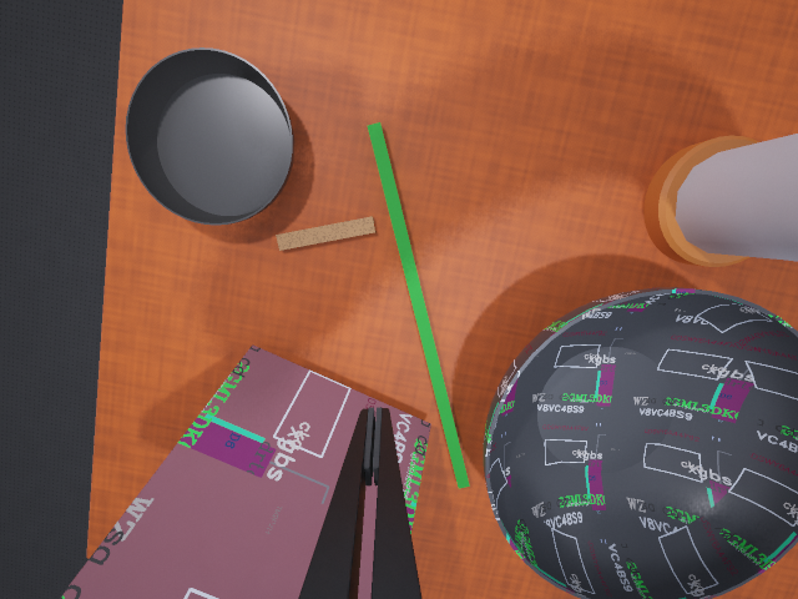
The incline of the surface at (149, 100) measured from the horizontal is 75°.
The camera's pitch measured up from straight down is 10°.
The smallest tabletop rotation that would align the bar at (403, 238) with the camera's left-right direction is 76°.
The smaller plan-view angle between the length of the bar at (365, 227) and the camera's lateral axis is 11°.
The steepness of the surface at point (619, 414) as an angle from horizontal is 0°.
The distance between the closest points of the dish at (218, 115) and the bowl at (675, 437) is 19.6 cm.
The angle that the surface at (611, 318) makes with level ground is 39°.
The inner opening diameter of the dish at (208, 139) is 11.1 cm.
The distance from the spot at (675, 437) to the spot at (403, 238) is 26.9 cm.
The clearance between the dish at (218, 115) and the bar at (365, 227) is 1.9 cm.
